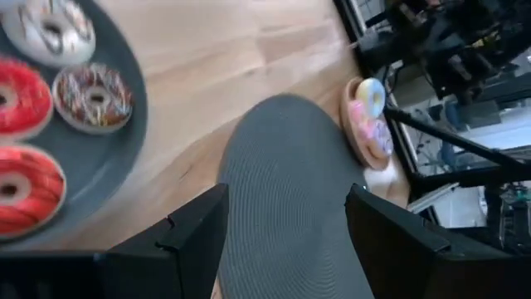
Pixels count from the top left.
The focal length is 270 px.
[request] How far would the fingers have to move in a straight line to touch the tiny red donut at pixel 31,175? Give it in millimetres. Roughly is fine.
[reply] That's about 151 millimetres.
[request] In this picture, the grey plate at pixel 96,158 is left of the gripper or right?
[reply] Should be left.
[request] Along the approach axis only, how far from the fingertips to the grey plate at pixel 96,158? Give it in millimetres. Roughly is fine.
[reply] Roughly 84 millimetres ahead of the tips.
